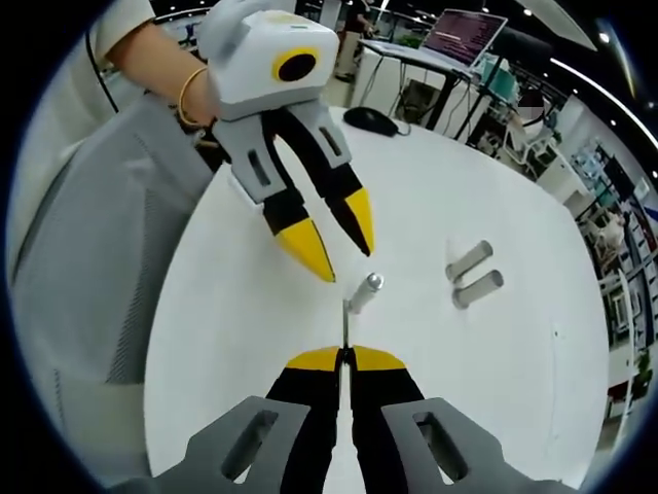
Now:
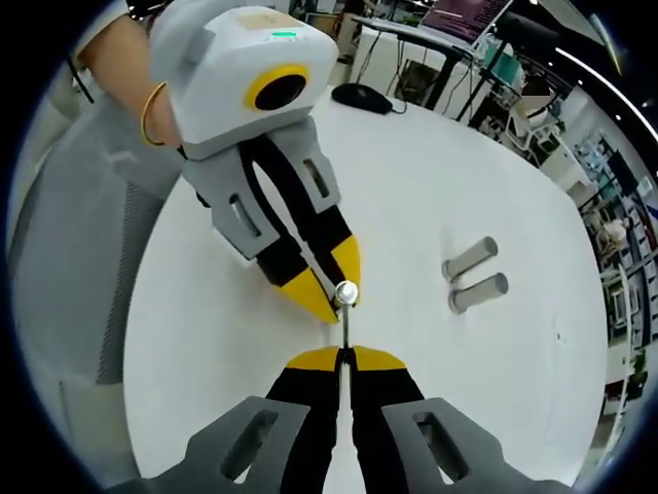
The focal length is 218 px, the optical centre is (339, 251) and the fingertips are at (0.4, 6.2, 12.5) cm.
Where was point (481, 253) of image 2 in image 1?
[479, 255]
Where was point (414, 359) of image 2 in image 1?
[417, 359]
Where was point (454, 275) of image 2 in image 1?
[456, 276]
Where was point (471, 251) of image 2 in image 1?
[470, 254]
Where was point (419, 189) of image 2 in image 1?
[424, 203]
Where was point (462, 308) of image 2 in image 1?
[464, 304]
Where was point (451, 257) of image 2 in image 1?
[453, 261]
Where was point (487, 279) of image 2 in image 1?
[485, 276]
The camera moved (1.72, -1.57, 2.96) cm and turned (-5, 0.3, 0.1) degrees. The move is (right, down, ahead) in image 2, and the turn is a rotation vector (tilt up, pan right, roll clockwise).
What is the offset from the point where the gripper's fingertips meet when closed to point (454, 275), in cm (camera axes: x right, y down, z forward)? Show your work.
Match in image 1: (456, 276)
Lens distortion: large, but it has little effect on this depth
Corrected for the turn = (456, 276) rotated by (5, -0.3, -0.1) degrees = (454, 257)
Parallax in y = 257 - 275 = -18 px
Pixels from centre = 257 - 251 = 6 px
Depth = (focal length * move down - pixels from centre * move ahead) / parallax = (218 * (-1.57) - 6 * 2.96) / (-18) = (-342.26 - 17.76) / (-18) = -360.02 / (-18) = 20.0 cm
Right of the camera ~ 11.7 cm
Down from the camera ~ 2.4 cm
Offset = (right, down, depth) - fingertips = (11.7, 2.4, 20.0) - (0.4, 6.2, 12.5) = (11.3, -3.8, 7.5) cm
Is that point where the fingertips would close? no
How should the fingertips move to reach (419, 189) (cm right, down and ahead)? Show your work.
Match in image 1: (424, 203)
Lens distortion: small
Corrected for the turn = (424, 203) rotated by (5, -0.3, -0.1) degrees = (425, 183)
Parallax in x = 425 - 419 = 6 px, too small to triangulate
Depth ~ 25.3 cm
Right of the camera ~ 10.0 cm
Down from the camera ~ -7.7 cm
Offset = (right, down, depth) - fingertips = (10.0, -7.7, 25.3) - (0.4, 6.2, 12.5) = (9.6, -13.9, 12.8) cm
Is that point where the fingertips would close? no
